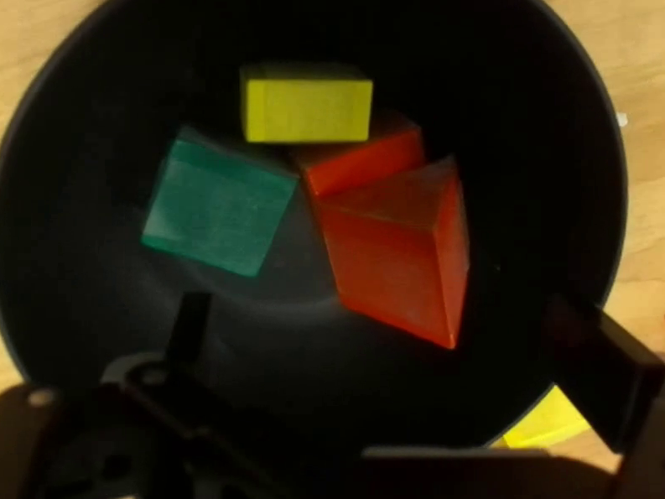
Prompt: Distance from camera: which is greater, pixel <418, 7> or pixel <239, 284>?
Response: pixel <239, 284>

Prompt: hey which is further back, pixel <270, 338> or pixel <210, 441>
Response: pixel <270, 338>

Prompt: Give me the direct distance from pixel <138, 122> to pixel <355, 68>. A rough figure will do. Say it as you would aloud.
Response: sixty-nine millimetres

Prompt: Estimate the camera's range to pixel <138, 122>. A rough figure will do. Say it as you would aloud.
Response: one hundred eighty-seven millimetres

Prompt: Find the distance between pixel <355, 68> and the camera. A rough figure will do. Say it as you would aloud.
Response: one hundred ninety-three millimetres

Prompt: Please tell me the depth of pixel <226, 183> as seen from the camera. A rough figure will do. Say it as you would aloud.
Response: one hundred eighty-seven millimetres

